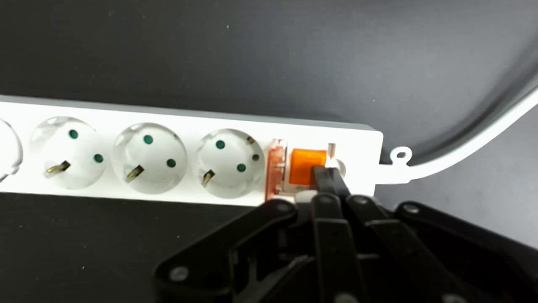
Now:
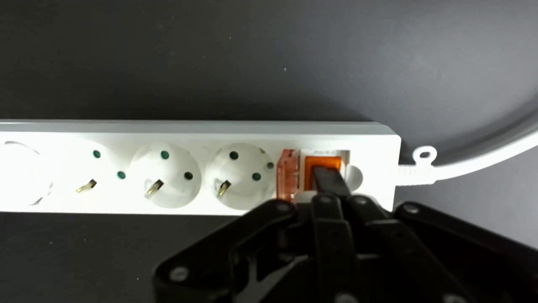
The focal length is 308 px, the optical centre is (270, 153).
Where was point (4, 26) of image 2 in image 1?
out of view
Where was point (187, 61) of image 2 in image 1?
[126, 20]
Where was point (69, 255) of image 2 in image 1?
[4, 245]
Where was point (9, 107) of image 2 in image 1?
out of view
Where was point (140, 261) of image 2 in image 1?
[86, 245]
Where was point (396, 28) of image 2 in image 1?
out of view
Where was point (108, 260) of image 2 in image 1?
[49, 248]
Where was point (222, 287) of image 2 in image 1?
on the gripper
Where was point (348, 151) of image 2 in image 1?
moved
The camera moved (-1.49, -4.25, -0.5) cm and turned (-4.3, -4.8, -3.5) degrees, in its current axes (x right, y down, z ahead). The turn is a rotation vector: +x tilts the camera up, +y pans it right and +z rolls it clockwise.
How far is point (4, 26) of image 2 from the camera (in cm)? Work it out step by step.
Same point in image 1: out of view, so can't triangulate
Estimated depth: about 19.1 cm
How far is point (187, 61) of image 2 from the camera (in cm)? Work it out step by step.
Same point in image 1: (126, 20)
Lens distortion: small
Corrected for the turn = (126, 20) rotated by (4.3, 4.8, 3.5) degrees = (161, -11)
Parallax in y = -11 - 61 = -72 px
Pixels from centre = -11 - 153 = -164 px
Depth = (focal length * move down - pixels from centre * move ahead) / parallax = (308 * (-4.25) - (-164) * (-0.5)) / (-72) = (-1309 - 82) / (-72) = -1391 / (-72) = 19.3 cm
